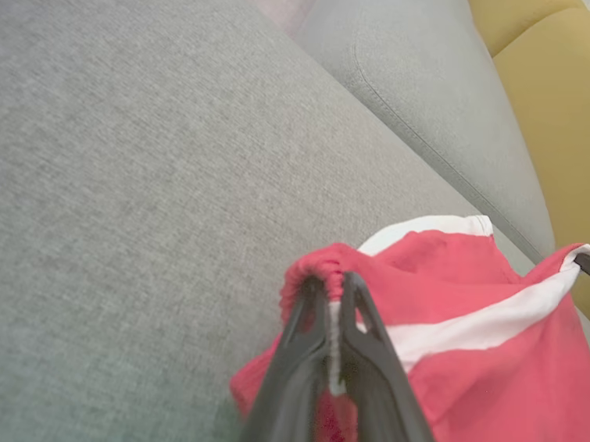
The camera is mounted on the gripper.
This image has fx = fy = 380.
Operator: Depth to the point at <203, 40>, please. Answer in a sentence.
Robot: From the lens, the point at <203, 40> is about 8.9 inches away.
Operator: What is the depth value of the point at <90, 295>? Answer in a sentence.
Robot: The image puts the point at <90, 295> at a depth of 4.8 inches.
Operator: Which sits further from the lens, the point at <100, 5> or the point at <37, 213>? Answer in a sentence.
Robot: As for the point at <37, 213> and the point at <100, 5>, the farther away is the point at <100, 5>.
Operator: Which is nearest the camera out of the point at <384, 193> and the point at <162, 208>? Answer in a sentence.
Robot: The point at <384, 193> and the point at <162, 208> differ in depth, and the closer of them is the point at <162, 208>.
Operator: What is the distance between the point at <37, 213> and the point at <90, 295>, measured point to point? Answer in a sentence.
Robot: The actual distance between the point at <37, 213> and the point at <90, 295> is close to 1.2 inches.
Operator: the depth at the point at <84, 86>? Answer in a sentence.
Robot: The distance between the camera and the point at <84, 86> comes out to 6.3 inches.
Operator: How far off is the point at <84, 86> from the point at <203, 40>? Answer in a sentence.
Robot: In the real scene, the point at <203, 40> and the point at <84, 86> are separated by 3.4 inches, point to point.
